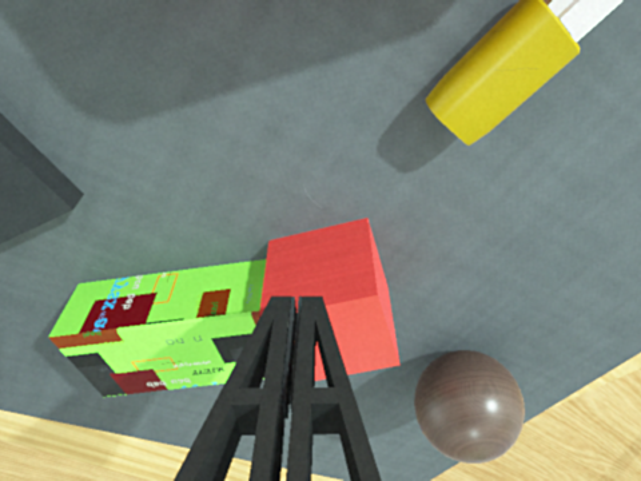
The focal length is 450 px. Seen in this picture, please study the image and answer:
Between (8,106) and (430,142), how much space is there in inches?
4.40

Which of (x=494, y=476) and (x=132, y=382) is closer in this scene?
(x=132, y=382)

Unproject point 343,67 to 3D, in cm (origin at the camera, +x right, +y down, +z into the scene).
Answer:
(0.6, -4.4, 11.2)

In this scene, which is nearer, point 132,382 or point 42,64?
point 42,64

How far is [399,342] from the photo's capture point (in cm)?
18.6

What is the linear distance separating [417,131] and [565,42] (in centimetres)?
4.1

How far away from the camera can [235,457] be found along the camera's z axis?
0.827 ft

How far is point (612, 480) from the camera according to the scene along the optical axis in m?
1.821

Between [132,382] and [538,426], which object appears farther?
[538,426]

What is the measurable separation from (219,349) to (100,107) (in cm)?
7.9

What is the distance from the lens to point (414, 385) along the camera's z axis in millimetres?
207

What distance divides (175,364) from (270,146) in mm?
80

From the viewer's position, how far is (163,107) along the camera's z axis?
0.120m

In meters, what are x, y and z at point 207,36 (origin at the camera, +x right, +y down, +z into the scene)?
(-0.027, -0.048, 0.108)

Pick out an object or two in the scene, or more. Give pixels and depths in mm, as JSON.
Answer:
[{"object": "plug", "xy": [512, 63], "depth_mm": 99}, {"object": "ball", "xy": [469, 406], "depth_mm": 158}, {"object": "block", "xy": [343, 287], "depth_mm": 123}, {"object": "box", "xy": [160, 328], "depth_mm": 140}]

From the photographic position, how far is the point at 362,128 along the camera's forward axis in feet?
0.404

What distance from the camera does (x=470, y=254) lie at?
15.4cm

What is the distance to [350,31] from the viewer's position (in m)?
0.107
